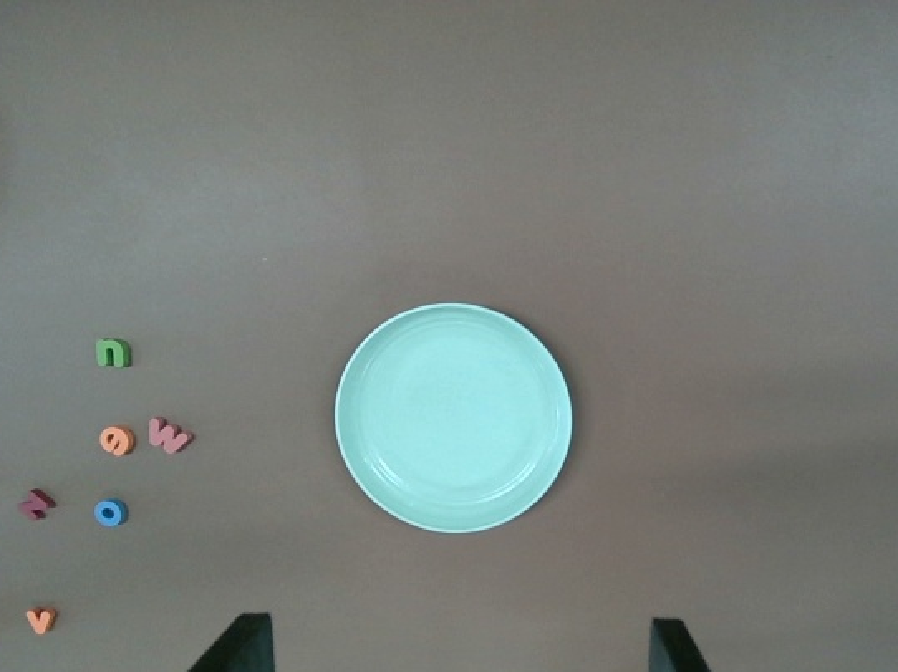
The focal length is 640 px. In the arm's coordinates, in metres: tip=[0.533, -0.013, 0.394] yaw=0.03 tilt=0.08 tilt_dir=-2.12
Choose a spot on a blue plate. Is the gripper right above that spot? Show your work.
Blue plate: pixel (451, 396)
Spot straight below the gripper: (512, 386)
Error right in the image ≈ -0.052 m
Error up in the image ≈ -0.008 m
Image right, in the arm's axes = (cos(yaw), sin(yaw)) = (cos(0.03), sin(0.03)) = (1.000, 0.030)
Image up, in the arm's axes = (-sin(yaw), cos(yaw)) = (-0.030, 1.000)
Move = error right · image right + error up · image up = -0.052 · (1.000, 0.030) + (-0.008) · (-0.030, 1.000) = (-0.052, -0.010) m
Target = tip + move = (0.533, -0.013) + (-0.052, -0.010) = (0.481, -0.023) m
Length of the move = √((-0.052)² + (-0.010)²) = 0.053 m
Lined up (within 0.02 m)? 0.053 ≥ 0.02, so no
